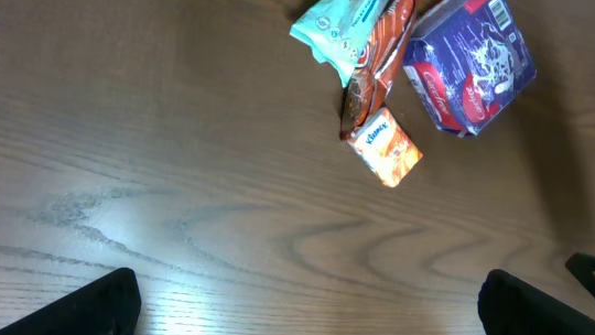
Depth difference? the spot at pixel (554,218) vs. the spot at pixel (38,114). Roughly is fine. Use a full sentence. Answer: Relative to the spot at pixel (38,114), the spot at pixel (554,218) is further back by 23 cm.
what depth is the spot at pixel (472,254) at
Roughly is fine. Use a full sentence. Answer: The depth of the spot at pixel (472,254) is 48 cm.
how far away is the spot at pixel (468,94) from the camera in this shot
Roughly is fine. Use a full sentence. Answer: From the lens, the spot at pixel (468,94) is about 37 cm away.
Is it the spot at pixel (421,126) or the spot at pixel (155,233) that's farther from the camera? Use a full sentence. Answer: Of the pair the spot at pixel (421,126) and the spot at pixel (155,233), the one farther out is the spot at pixel (421,126).
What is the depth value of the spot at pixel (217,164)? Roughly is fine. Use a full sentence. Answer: The spot at pixel (217,164) has a depth from the camera of 35 cm.
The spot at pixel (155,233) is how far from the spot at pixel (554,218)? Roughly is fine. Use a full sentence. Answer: The straight-line distance between the spot at pixel (554,218) and the spot at pixel (155,233) is 55 cm.
